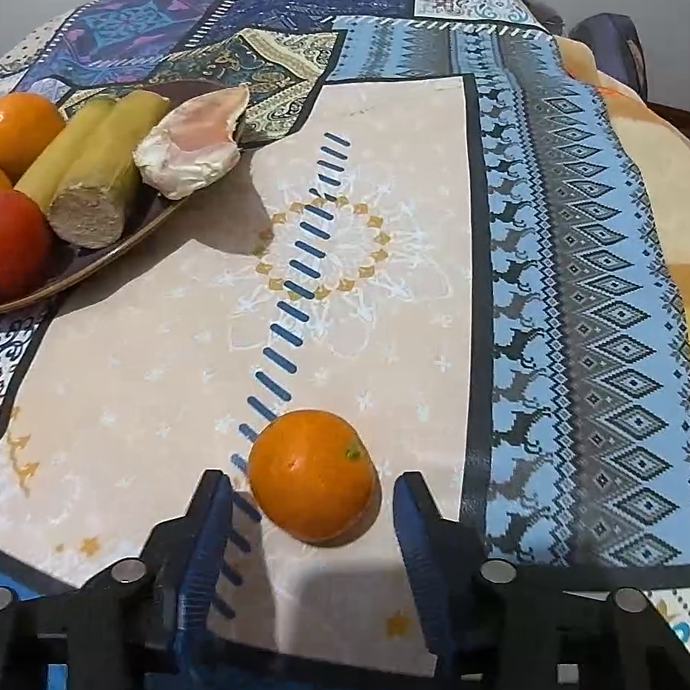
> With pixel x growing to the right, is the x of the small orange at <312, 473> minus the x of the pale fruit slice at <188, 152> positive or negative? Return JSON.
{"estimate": "positive"}
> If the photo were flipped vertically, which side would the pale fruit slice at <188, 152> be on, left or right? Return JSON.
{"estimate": "left"}
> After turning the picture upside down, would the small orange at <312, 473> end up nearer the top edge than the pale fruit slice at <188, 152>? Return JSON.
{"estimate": "yes"}
